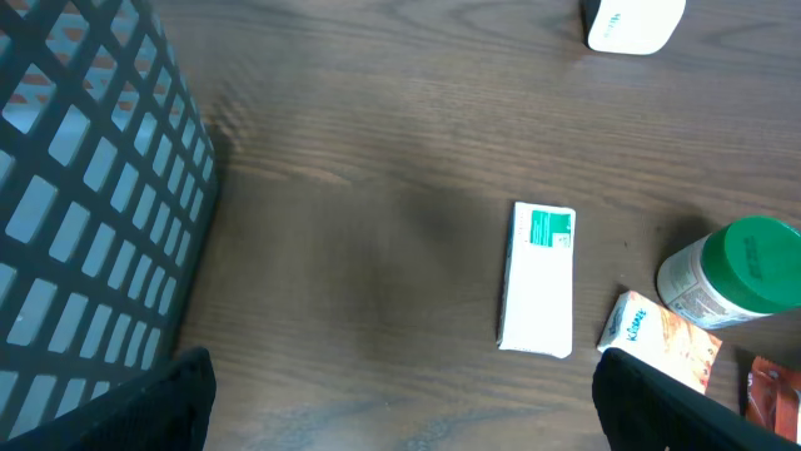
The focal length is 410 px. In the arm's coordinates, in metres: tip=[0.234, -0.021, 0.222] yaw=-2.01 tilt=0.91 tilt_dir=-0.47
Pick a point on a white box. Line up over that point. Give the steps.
White box: pixel (535, 331)
Going straight down, the gripper lands at: (386, 406)
Offset right in the image ~ 0.109 m
Offset up in the image ~ 0.052 m
Image right, in the arm's axes = (cos(yaw), sin(yaw)) = (cos(-2.01), sin(-2.01)) = (-0.425, -0.905)
Image up, in the arm's axes = (-sin(yaw), cos(yaw)) = (0.905, -0.425)
Move = offset right * image right + offset up * image up = 0.109 * (-0.425, -0.905) + 0.052 * (0.905, -0.425) = (0.001, -0.121) m
Goal = tip + move = (0.234, -0.021) + (0.001, -0.121) = (0.235, -0.142) m
Distance to move = sqrt(0.001**2 + (-0.121)**2) = 0.121 m
Lined up already (within 0.02 m)? 0.121 >= 0.02, so no
